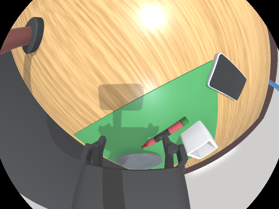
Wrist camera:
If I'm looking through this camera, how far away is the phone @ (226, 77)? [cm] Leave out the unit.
12.9
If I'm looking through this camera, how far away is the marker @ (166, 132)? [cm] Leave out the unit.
20.0
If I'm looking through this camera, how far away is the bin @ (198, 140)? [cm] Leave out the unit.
17.3
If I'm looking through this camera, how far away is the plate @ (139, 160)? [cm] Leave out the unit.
30.4
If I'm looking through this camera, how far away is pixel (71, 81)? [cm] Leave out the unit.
14.5
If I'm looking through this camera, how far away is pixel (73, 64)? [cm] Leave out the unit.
12.7
